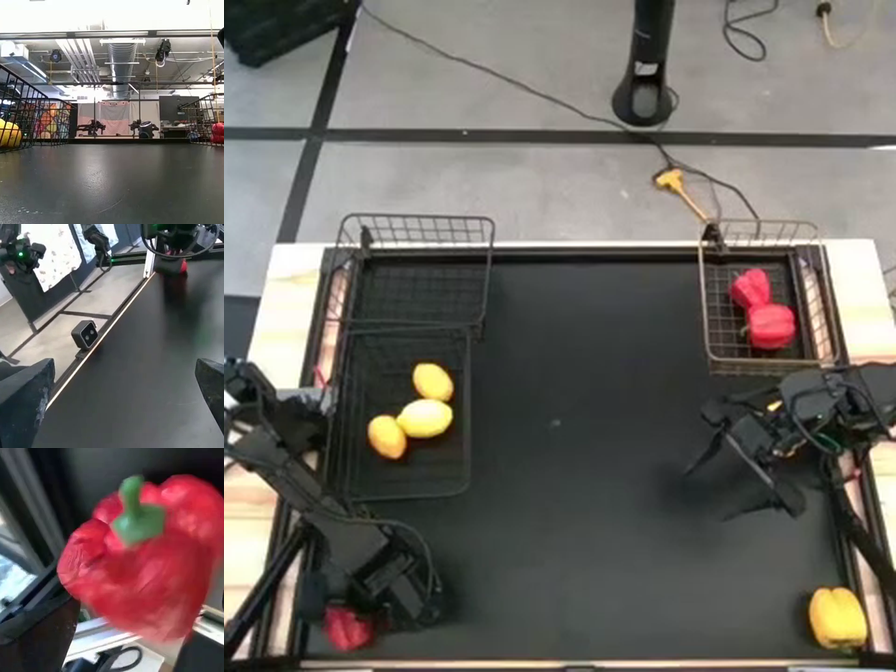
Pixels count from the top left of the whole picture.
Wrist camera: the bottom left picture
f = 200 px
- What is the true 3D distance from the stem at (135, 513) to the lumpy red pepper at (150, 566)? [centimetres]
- 2.0 cm
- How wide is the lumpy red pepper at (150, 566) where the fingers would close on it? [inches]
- 2.4 in
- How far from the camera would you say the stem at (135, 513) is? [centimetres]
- 7.3 cm
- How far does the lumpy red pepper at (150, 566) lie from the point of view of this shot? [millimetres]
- 74 mm
